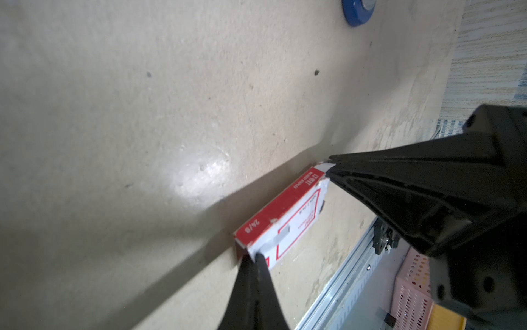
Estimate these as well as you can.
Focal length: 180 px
[request] With respect to the gripper, is the box at (279,225) located on the left or on the right?
[reply] Right
[request] Going by the picture from the wrist, should the gripper shift up or shift down to point at the box at (279,225)?
[reply] Up
